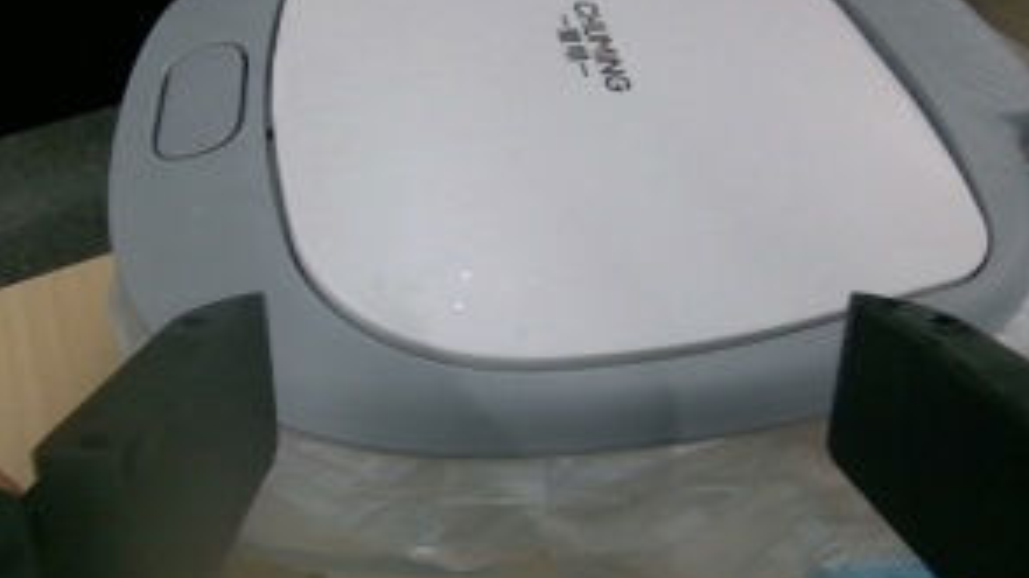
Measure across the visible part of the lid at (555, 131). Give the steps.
Real span ≈ 14.8 cm
Edge pixels: (274, 131), (932, 131)
Span in the image = 932 - 274 = 658 px
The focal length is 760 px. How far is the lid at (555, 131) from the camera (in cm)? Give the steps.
Distance from the camera = focal length × real span / span in the image = 760 × 14.8 / 658 = 17.1 cm
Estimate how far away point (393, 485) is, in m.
0.14
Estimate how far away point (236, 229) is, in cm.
15.2
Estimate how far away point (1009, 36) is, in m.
1.45
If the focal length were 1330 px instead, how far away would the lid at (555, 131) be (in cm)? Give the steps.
Distance from the camera = focal length × real span / span in the image = 1330 × 14.8 / 658 = 29.9 cm
